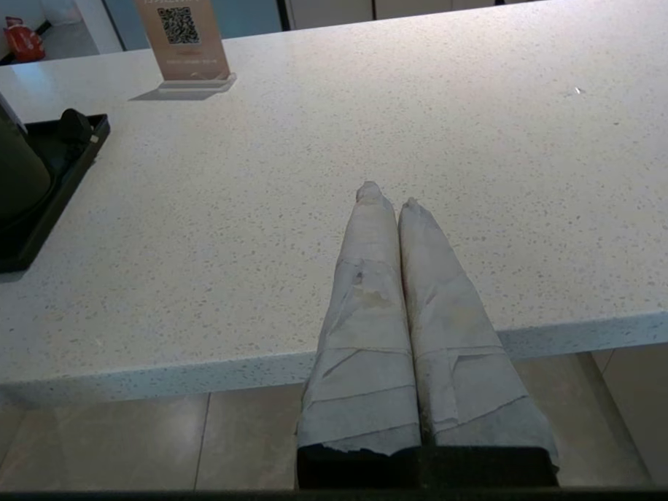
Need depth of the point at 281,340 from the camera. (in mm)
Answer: I'd estimate 311 millimetres.
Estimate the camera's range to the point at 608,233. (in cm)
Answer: 34.2 centimetres.
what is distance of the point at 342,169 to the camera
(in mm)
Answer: Looks like 441 millimetres.
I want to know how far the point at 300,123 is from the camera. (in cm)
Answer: I'd say 51.2 centimetres.
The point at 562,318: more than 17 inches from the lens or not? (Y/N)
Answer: N
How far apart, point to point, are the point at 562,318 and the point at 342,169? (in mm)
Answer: Approximately 234 millimetres.
